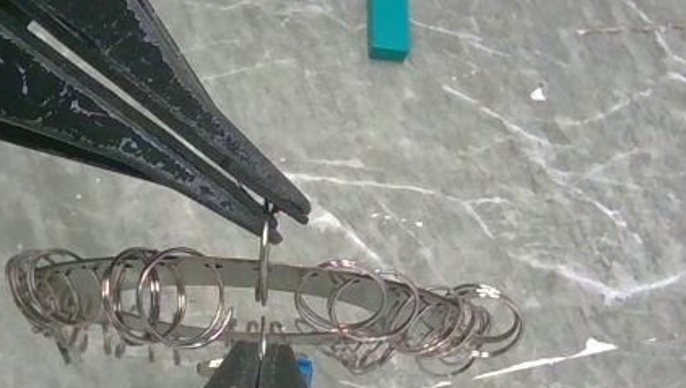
Looking at the spot at [472, 260] and the spot at [59, 73], what sits nearer the lens is the spot at [59, 73].
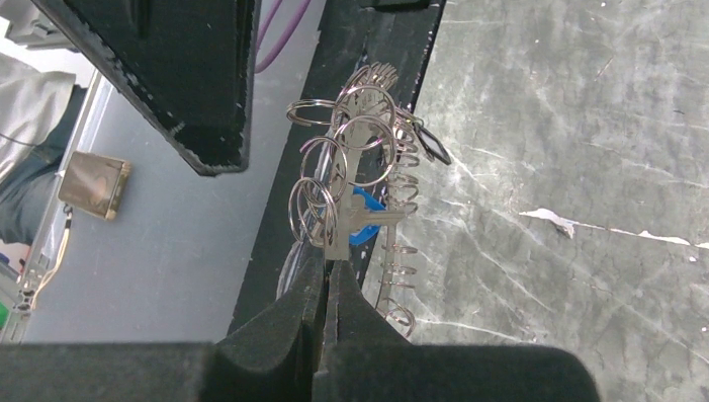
Looking at the spot at [99, 82] and the spot at [448, 339], what sits nearer the lens is the spot at [448, 339].
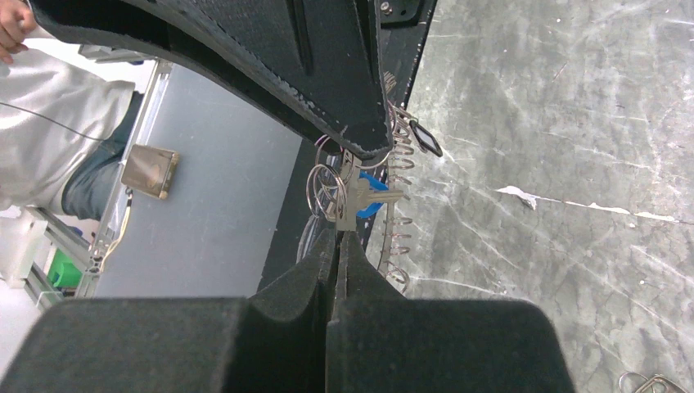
Looking at the spot at [101, 288] and the spot at [239, 83], what sits nearer the lens is the spot at [239, 83].
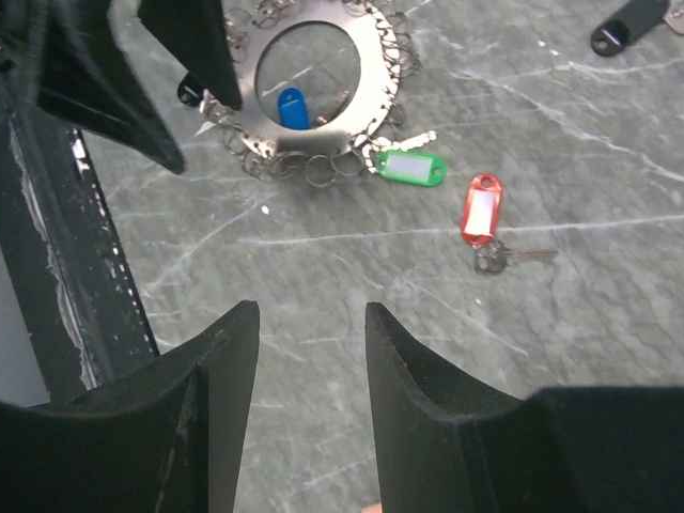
Looking at the spot at [595, 487] and the spot at [25, 333], what sits nearer the lens is the spot at [595, 487].
